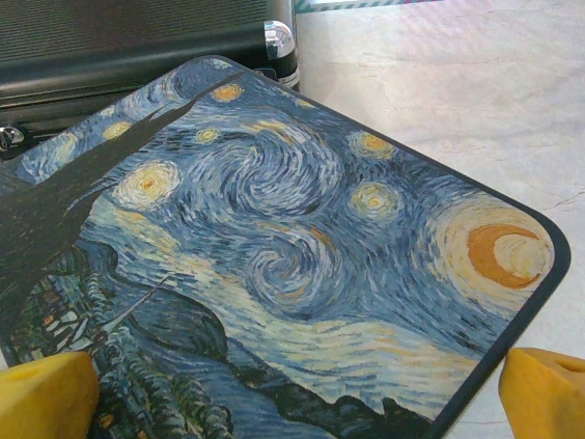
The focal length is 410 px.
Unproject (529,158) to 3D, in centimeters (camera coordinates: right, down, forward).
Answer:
(13.2, -3.4, 22.6)

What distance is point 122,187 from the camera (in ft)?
0.460

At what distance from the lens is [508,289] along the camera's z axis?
9.8cm

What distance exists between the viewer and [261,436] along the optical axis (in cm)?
8.4

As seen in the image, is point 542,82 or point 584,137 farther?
point 542,82

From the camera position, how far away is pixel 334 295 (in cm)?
10.3

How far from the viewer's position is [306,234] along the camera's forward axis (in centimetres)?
11.7

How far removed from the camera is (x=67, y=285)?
0.116 m

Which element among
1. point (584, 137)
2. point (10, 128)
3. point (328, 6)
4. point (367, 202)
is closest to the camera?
point (367, 202)

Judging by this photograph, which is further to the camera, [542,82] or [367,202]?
[542,82]

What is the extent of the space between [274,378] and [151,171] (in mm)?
87

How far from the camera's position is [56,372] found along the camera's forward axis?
0.265 feet

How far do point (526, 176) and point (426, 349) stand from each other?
16.6cm

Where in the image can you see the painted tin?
(274,251)

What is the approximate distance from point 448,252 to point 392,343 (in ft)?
0.098

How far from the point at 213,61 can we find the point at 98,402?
0.149 metres

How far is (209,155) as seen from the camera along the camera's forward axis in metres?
0.145

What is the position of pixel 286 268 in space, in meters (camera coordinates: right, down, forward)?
(-0.002, 0.013, 0.110)
